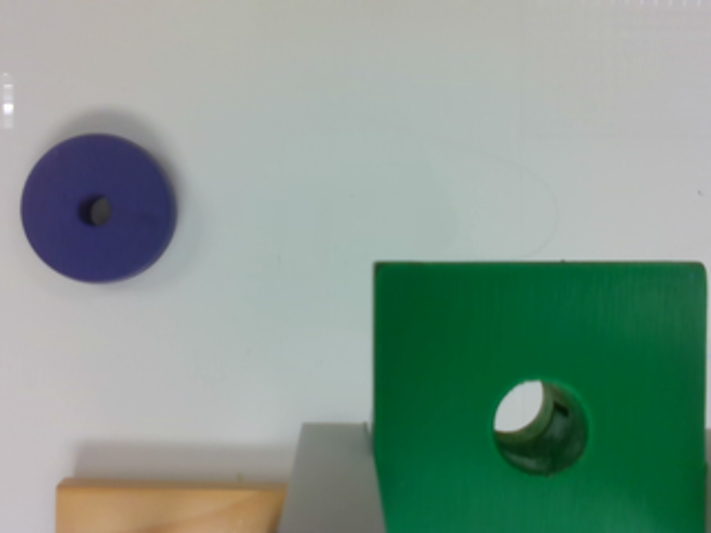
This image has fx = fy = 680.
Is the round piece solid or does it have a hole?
It has a hole
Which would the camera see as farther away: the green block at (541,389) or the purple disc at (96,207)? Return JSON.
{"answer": "purple disc"}
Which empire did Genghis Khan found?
The Mongol Empire
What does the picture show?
A close-up view from above of a green square block with a hole, a purple disc with a hole, and part of a light wooden piece on a whitish surface.
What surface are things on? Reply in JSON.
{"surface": "smooth, pale, whitish surface"}
